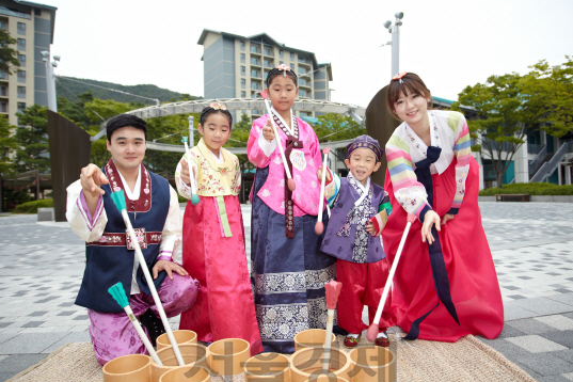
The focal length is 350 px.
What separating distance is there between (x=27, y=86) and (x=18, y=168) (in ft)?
49.8

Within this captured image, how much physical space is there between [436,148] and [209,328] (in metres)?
2.21

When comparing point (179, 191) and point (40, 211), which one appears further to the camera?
point (40, 211)

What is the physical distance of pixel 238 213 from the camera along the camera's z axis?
2667 mm

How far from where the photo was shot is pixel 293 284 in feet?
8.05

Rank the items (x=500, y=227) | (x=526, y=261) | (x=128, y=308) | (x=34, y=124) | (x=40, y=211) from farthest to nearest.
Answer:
1. (x=34, y=124)
2. (x=40, y=211)
3. (x=500, y=227)
4. (x=526, y=261)
5. (x=128, y=308)

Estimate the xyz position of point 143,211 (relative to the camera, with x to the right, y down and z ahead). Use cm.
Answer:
(-99, 14, 241)

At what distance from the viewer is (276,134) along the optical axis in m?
2.40

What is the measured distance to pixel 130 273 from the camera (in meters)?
2.33

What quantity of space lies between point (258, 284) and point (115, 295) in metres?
1.24

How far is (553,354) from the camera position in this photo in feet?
7.66

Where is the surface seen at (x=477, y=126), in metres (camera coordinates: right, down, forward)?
(12.52, -4.24, 22.43)

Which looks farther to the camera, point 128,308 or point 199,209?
point 199,209

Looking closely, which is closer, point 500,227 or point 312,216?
point 312,216

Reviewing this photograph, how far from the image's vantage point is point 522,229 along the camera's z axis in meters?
8.99

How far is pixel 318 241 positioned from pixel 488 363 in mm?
1322

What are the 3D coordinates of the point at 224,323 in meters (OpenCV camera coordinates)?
(-0.42, 0.89, 2.34)

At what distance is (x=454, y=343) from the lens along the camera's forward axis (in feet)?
8.24

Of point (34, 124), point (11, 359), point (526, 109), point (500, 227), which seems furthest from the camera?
point (34, 124)

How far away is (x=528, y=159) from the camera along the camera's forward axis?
28.7 metres

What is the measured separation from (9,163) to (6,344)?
85.2 feet

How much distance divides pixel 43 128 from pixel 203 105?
2118 cm

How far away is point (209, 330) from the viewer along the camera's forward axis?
265 centimetres
